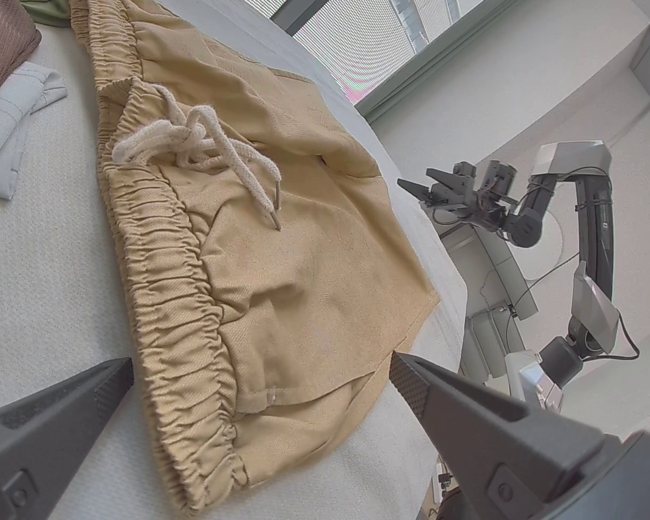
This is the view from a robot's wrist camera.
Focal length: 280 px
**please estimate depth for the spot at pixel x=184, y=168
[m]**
From where the picture was taken, the spot at pixel x=184, y=168 is about 0.117 m away.

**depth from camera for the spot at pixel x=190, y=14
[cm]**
From the viewpoint of this photo, the spot at pixel x=190, y=14 is 26.0 cm away.

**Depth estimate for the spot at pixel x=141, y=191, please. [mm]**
Seen from the camera, the spot at pixel x=141, y=191 lies at a depth of 96 mm.

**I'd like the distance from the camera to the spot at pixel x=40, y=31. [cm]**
Along the camera's viewing axis, the spot at pixel x=40, y=31 is 7.7 cm out.

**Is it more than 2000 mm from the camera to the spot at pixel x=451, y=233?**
Yep

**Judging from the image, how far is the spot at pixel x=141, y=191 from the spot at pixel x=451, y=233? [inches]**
Straight-line distance, the spot at pixel x=141, y=191 to the spot at pixel x=451, y=233: 109.3 in.

